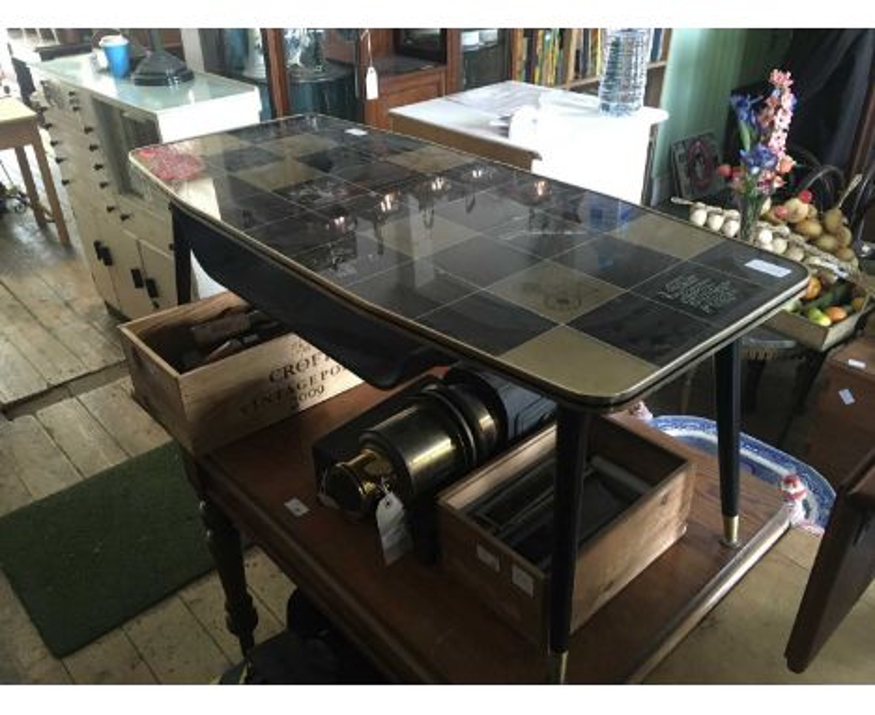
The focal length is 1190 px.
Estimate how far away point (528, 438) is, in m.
1.482
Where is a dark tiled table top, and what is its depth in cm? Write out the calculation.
Location: (479, 249)
Endpoints: (137, 154), (754, 322)
Size in pixels = √((754 - 137)² + (322 - 154)²) = 639 px
True size ≈ 75.5 cm
Depth = focal length × true size / size in pixels = 1190 × 75.5 / 639 = 140.6 cm
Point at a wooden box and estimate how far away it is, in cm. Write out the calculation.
Location: (593, 554)
Endpoints: (451, 575), (694, 478)
Size in pixels = √((694 - 451)² + (575 - 478)²) = 262 px
True size ≈ 30.7 cm
Depth = focal length × true size / size in pixels = 1190 × 30.7 / 262 = 139.4 cm
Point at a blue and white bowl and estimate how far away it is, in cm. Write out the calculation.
Location: (756, 461)
Endpoints: (655, 418), (834, 500)
Size in pixels = √((834 - 655)² + (500 - 418)²) = 197 px
True size ≈ 32.9 cm
Depth = focal length × true size / size in pixels = 1190 × 32.9 / 197 = 198.7 cm
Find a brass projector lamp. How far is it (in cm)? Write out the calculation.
Location: (434, 440)
Endpoints: (326, 495), (531, 392)
Size in pixels = √((531 - 326)² + (495 - 392)²) = 229 px
True size ≈ 28.2 cm
Depth = focal length × true size / size in pixels = 1190 × 28.2 / 229 = 146.5 cm
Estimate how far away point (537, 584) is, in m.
1.305
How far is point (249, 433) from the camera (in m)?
1.705
